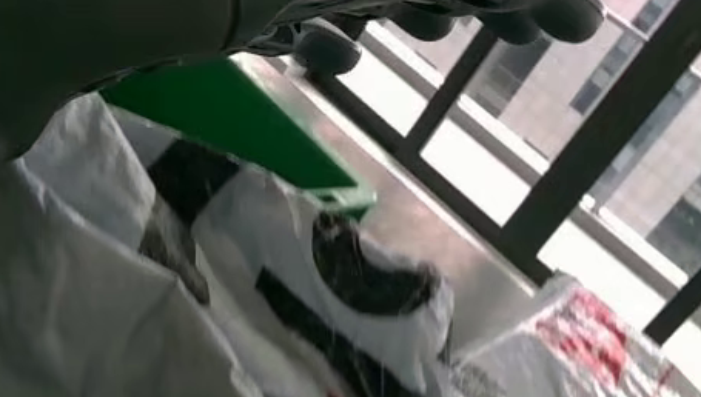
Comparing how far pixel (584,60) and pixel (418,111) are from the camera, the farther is pixel (418,111).
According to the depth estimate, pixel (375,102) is three hundred seven centimetres from the camera.
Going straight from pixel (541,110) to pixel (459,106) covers thirty-seven centimetres.
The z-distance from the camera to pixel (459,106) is two hundred eighty-six centimetres.
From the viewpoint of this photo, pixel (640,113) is two hundred forty centimetres away.
